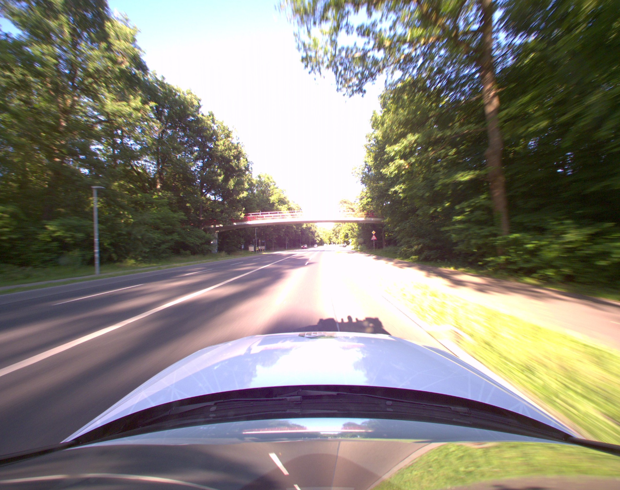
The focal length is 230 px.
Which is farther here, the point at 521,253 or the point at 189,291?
the point at 521,253

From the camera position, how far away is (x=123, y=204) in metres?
17.9

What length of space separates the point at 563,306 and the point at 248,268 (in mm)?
14292

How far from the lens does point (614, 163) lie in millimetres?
7000

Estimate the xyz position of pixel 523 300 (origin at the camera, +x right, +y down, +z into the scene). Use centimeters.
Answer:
(526, 141, 584)

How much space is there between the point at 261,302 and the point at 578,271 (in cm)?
954

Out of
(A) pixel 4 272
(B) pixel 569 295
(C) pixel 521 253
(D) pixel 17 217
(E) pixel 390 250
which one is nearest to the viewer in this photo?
(B) pixel 569 295

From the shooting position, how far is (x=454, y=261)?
1427cm

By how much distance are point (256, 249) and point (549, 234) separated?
193ft

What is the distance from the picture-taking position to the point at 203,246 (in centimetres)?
3086

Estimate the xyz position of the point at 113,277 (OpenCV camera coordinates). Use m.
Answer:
(-10.08, 1.66, 11.63)

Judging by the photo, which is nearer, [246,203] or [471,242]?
[471,242]

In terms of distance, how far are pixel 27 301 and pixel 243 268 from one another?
965 cm

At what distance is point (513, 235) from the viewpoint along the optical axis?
7.99m

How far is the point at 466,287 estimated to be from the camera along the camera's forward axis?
7.68 m

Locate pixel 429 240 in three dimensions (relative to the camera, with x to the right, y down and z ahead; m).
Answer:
(8.02, -0.20, 16.25)

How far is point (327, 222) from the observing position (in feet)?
137

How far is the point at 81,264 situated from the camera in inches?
596

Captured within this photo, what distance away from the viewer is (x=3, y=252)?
12823 millimetres

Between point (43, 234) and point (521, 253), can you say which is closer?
point (521, 253)

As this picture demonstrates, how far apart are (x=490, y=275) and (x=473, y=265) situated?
10.4 ft

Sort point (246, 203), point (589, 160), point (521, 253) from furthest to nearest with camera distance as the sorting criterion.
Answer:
point (246, 203) → point (589, 160) → point (521, 253)

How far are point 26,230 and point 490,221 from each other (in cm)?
2571
